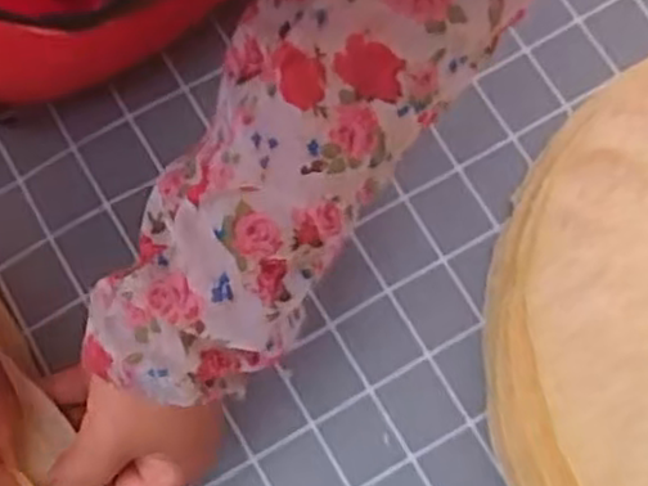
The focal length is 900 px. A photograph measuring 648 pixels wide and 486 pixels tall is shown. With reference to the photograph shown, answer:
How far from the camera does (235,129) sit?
13.84 inches

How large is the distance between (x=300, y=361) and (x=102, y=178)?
14.7 cm

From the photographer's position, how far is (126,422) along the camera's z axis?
1.234ft

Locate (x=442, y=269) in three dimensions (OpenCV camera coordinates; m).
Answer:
(0.062, 0.014, 0.474)

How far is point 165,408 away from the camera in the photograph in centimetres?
37.4

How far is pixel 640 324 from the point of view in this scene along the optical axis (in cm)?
44.6

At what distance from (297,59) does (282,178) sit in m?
0.044

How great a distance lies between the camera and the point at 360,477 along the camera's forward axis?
0.453 meters

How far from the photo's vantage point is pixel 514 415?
1.420 feet

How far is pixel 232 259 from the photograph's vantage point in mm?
359

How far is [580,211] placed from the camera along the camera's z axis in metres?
0.459

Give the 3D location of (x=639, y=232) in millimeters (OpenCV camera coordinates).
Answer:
(160, -5, 459)

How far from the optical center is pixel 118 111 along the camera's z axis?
49.7cm

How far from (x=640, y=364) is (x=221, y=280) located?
216 millimetres

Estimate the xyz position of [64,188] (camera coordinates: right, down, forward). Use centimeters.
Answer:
(-14.1, -3.0, 48.9)
